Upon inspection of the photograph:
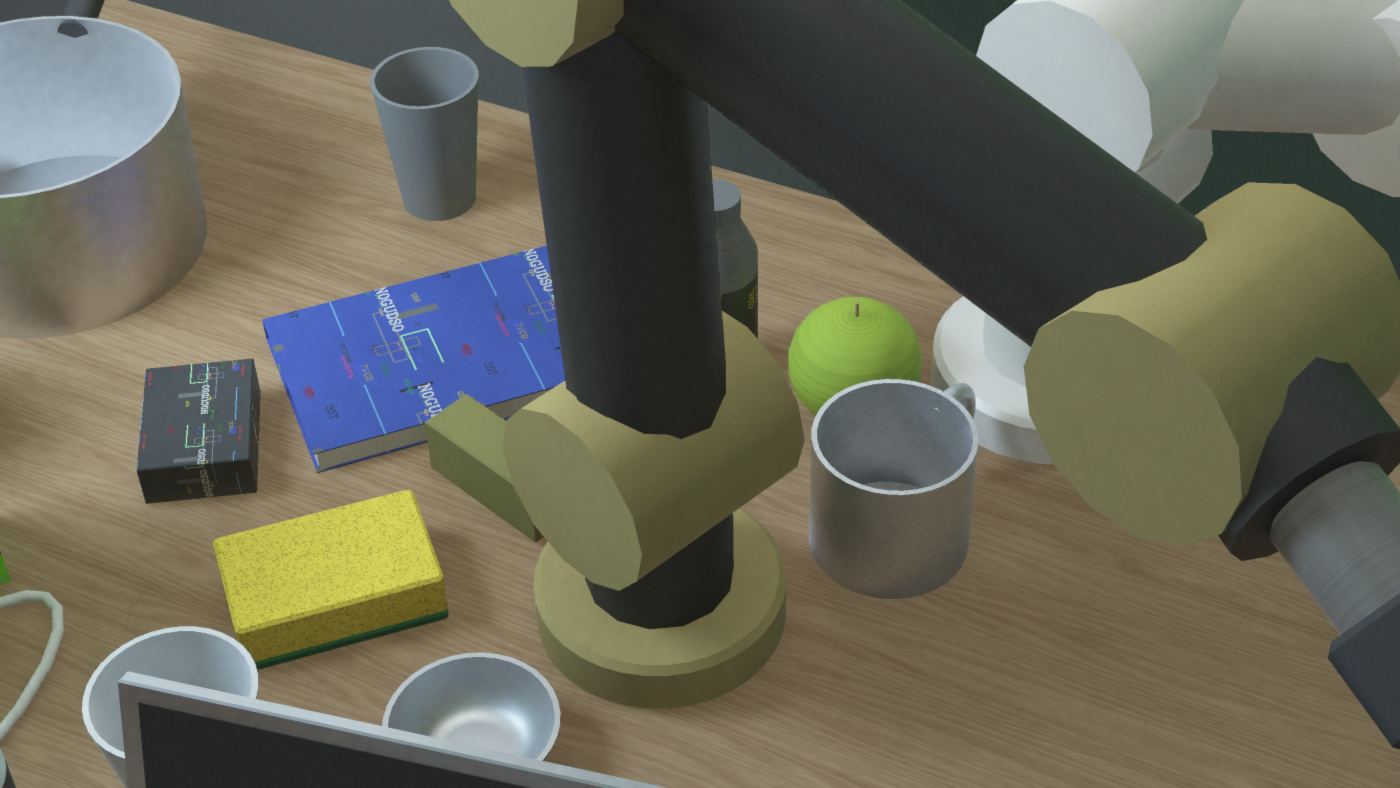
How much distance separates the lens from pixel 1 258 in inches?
52.38

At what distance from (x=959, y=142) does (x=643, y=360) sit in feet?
0.76

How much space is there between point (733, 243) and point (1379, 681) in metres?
0.59

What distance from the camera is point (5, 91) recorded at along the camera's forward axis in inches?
57.77

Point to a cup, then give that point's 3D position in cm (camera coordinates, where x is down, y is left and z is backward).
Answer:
(432, 131), at (-17.1, 17.4, -139.8)

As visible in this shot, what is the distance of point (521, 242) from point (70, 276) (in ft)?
0.95

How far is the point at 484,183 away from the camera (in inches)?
58.61

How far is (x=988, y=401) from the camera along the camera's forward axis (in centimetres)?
126.7

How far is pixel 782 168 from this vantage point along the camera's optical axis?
2598mm

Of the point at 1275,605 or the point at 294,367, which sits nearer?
the point at 1275,605

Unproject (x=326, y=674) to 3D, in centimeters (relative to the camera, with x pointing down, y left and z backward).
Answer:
(15.2, 20.3, -116.9)

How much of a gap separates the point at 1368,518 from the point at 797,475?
0.51 m

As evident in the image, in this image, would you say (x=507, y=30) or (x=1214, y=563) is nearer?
(x=507, y=30)

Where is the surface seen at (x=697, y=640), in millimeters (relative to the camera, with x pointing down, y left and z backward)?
(130, 1, -1136)

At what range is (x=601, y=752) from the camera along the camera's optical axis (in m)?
1.13

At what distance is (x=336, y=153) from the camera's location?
151.7 centimetres

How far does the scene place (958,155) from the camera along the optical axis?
0.84m

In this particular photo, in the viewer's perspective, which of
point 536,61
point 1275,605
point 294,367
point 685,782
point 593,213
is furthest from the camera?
point 294,367

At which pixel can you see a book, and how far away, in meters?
[417,355], 1.334 meters
